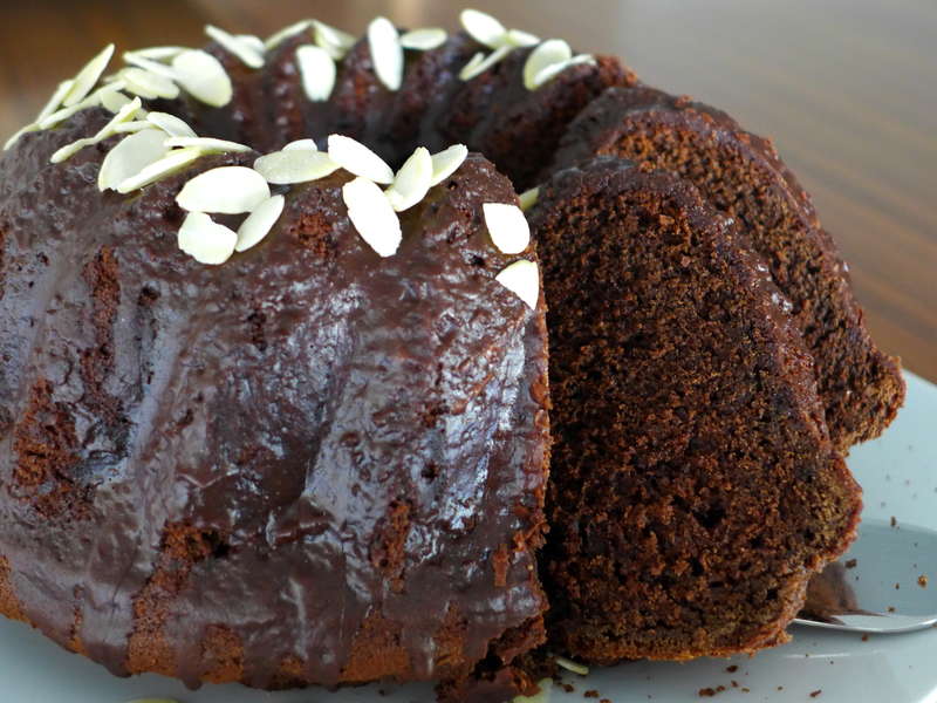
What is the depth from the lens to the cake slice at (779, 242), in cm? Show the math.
Edges: (594, 102), (903, 404)
Physical span parallel to the image plane ≈ 10.2 cm
Apparent span = √((903 − 594)² + (404 − 102)²) = 432 px
Focal length ≈ 1350 px
Depth = focal length × physical span / apparent span = 1350 × 10.2 / 432 = 31.9 cm
